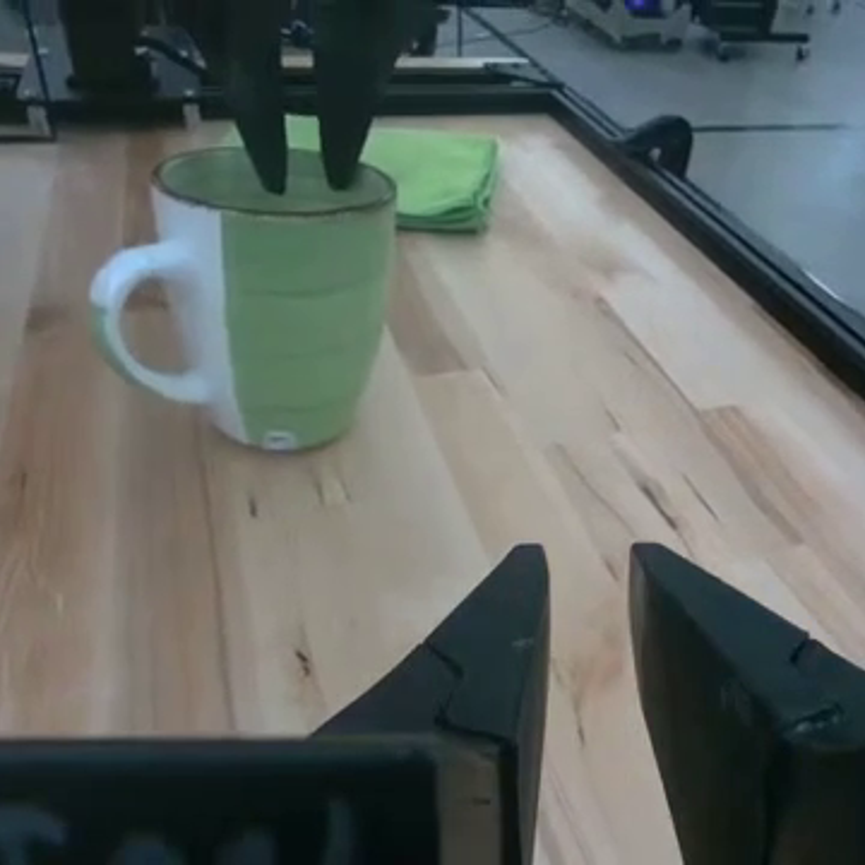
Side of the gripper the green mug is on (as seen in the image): left
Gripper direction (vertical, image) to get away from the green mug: down.
